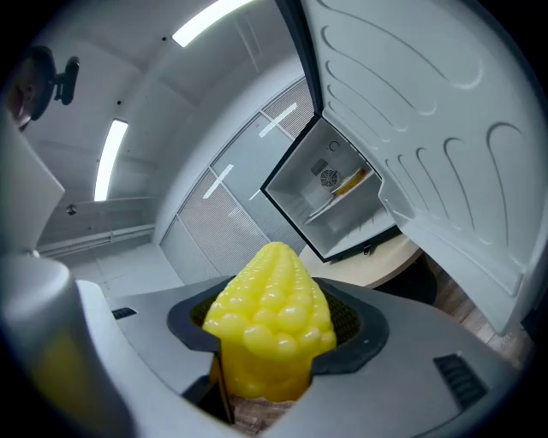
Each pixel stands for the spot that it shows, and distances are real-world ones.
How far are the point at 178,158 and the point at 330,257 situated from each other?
2.76 meters

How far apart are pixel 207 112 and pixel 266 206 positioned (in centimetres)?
194.9

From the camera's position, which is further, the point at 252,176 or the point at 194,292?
the point at 252,176

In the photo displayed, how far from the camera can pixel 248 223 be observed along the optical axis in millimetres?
1748

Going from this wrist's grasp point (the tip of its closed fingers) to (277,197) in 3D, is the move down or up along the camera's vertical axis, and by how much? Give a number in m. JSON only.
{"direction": "up", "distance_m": 0.139}

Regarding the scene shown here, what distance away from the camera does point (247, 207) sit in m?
1.73

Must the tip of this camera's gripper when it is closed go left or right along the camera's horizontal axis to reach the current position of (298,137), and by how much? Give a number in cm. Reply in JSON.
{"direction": "right", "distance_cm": 9.0}

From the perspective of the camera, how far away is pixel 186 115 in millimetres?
1804

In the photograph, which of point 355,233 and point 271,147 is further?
point 271,147

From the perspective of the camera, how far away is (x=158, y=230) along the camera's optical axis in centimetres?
236.4

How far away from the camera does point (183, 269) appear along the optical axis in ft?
7.46

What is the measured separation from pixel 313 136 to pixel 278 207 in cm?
32.0

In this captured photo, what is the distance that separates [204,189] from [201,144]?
770 mm

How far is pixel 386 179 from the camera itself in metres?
0.25

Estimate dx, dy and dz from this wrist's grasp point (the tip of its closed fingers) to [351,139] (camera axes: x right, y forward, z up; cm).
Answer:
(19.5, 15.4, 23.8)

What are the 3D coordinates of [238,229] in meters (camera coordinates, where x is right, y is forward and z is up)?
(-0.508, 1.801, -0.198)

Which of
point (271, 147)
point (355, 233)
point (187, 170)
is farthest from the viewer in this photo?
point (187, 170)

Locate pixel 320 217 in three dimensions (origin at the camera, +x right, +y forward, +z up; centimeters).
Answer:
(25.1, 67.3, -1.0)

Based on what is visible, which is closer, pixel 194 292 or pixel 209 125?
pixel 194 292

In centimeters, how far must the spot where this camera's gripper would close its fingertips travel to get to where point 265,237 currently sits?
162.6

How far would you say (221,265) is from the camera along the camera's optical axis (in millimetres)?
1968

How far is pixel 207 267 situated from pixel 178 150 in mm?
2232

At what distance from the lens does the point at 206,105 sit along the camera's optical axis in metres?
1.70

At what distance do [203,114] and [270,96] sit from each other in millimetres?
1205

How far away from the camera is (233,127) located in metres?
1.64

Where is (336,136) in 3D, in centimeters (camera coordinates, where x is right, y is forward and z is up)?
(27.2, 48.2, 34.9)

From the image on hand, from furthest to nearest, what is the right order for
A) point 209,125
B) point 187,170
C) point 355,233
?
point 187,170
point 209,125
point 355,233
